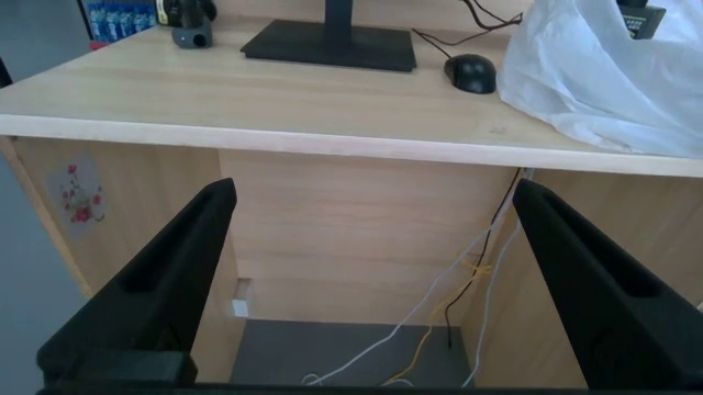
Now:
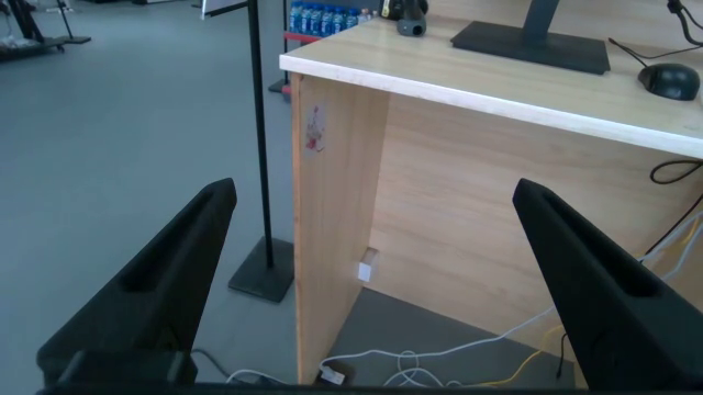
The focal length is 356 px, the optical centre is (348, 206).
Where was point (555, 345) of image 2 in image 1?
[441, 316]
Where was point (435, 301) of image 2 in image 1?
[325, 311]
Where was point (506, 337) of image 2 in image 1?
[403, 324]
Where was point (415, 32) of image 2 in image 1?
[198, 43]
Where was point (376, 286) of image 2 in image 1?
[259, 316]
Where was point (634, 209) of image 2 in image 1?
[476, 183]
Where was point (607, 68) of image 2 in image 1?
[414, 64]
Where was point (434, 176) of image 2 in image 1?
[286, 190]
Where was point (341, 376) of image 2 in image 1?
out of view
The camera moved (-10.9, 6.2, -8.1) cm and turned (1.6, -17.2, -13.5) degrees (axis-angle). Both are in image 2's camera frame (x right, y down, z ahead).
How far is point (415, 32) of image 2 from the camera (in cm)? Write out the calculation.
Same point in image 1: (198, 43)
Lens distortion: small
With the camera's turn undone = (198, 43) rotated by (-1.6, 17.2, 13.5) degrees = (350, 48)
Disparity in x = 350 - 415 = -65 px
Pixels from centre = 350 - 348 = 2 px
Depth = (focal length × move right - pixels from centre × move ahead) / disparity = (356 × (-10.9) - 2 × (-8.1)) / (-65) = (-3880.4 - (-16.2)) / (-65) = -3864.2 / (-65) = 59.4 cm
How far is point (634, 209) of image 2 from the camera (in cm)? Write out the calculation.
Same point in image 1: (476, 183)
Lens distortion: small
With the camera's turn undone = (476, 183) rotated by (-1.6, 17.2, 13.5) degrees = (616, 240)
Disparity in y = 240 - 209 = 31 px
Pixels from centre = 240 - 206 = 34 px
Depth = (focal length × move down - pixels from centre × move ahead) / disparity = (356 × 6.2 - 34 × (-8.1)) / 31 = (2207.2 - (-275.4)) / 31 = 2482.6 / 31 = 80.1 cm
